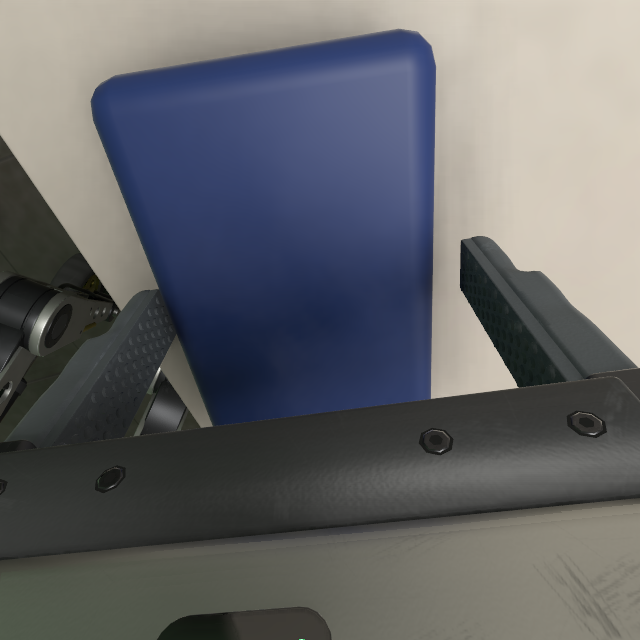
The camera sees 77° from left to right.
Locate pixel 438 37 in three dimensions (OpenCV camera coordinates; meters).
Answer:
(0.042, -0.099, 0.142)

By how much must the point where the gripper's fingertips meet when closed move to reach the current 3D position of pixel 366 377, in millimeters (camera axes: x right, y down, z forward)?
(22, 35, 8)

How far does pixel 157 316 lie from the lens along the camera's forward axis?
0.147 meters

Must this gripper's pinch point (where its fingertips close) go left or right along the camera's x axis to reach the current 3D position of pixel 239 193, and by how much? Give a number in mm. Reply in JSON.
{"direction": "left", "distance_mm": 20}

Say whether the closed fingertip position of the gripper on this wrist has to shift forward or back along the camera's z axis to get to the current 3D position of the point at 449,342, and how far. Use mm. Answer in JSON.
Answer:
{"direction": "forward", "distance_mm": 60}

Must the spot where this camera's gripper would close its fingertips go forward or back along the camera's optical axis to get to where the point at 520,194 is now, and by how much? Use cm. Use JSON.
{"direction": "forward", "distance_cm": 1.9}

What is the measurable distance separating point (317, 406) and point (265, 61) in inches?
4.82

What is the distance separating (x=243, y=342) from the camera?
15.2 cm

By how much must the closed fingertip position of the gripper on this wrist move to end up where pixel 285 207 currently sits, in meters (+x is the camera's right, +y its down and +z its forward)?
(-0.007, -0.022, -0.028)

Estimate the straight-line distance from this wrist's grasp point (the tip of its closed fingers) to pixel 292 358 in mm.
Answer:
28

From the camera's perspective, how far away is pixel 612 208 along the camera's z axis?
17.4 cm

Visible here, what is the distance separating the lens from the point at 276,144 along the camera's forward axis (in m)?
0.115

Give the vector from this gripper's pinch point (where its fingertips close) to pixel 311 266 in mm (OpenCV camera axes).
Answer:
(1, -6, -17)

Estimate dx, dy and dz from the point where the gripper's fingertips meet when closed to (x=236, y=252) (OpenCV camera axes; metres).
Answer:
(-0.023, -0.010, -0.020)

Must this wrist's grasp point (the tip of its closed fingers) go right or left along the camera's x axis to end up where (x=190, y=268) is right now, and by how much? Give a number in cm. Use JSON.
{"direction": "left", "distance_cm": 3.9}

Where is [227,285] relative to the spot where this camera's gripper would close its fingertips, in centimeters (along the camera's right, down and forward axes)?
(-2.8, 0.0, -1.3)

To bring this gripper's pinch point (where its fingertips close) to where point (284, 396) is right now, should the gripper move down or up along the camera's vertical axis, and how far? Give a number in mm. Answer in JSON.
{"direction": "down", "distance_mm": 44}

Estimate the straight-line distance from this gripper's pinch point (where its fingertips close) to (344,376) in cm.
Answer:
3.8

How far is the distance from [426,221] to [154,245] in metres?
0.088

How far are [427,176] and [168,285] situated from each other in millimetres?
92
